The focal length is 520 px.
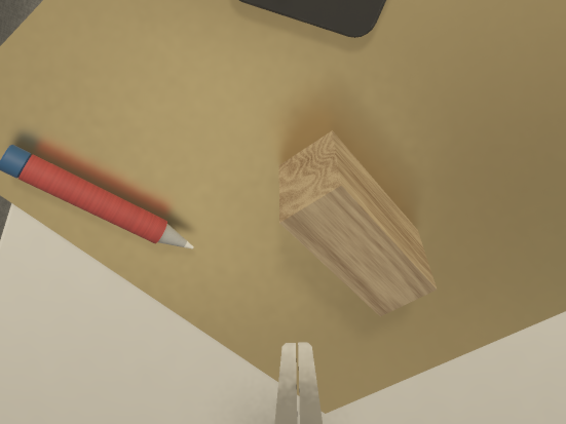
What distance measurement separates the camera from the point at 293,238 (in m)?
0.34

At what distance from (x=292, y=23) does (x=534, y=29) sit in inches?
4.75

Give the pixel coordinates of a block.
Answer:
(352, 226)

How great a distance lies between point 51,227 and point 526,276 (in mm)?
326

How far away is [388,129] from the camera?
28.9 cm

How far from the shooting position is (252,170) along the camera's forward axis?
0.31 meters

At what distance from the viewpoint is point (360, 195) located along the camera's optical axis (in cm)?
26.8

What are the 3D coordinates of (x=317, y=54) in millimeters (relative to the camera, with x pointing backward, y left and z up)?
(-260, -18, 80)

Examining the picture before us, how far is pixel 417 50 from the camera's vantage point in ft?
0.85

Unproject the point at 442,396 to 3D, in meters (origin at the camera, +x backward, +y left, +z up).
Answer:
(-0.474, -0.145, -0.167)

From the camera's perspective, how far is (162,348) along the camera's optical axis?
0.42 meters

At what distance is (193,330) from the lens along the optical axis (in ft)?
1.33

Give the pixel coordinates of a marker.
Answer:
(87, 196)

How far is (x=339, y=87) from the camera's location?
0.894 ft
